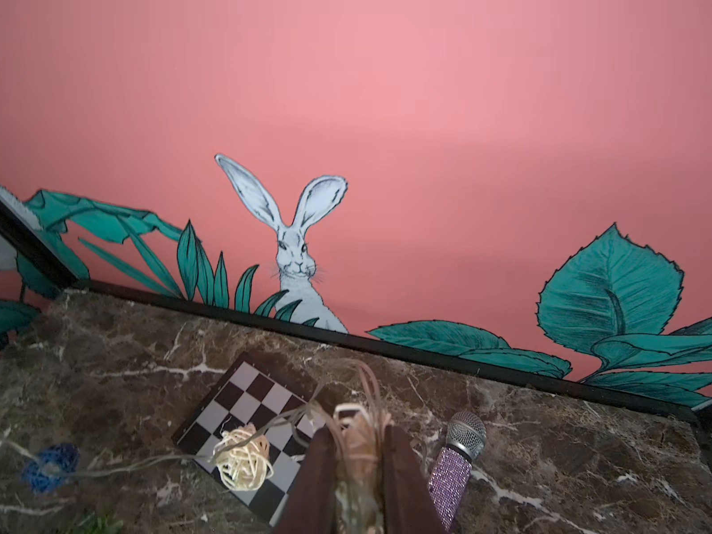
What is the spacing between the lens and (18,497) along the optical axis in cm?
37.6

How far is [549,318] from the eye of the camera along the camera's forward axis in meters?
0.428

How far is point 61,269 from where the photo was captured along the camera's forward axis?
2.026 feet

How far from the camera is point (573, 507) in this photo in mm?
375

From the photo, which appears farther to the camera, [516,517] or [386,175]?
[516,517]

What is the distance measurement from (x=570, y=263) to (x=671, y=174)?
0.383ft

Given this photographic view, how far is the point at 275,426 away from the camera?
0.407m

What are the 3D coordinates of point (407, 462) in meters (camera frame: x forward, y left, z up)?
(0.076, -0.013, -0.047)

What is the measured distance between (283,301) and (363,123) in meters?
0.337

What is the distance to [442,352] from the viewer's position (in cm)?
53.4

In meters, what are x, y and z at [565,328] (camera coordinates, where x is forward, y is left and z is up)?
(0.432, -0.303, -0.083)

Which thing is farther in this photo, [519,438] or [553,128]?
[519,438]

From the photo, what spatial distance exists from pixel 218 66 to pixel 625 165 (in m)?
0.398

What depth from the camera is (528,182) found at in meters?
0.310

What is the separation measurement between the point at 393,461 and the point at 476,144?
0.293m

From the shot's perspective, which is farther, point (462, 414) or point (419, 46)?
point (462, 414)

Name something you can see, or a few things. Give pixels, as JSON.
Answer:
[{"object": "string light", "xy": [364, 418]}]

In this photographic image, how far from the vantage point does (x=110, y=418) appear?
0.440 m
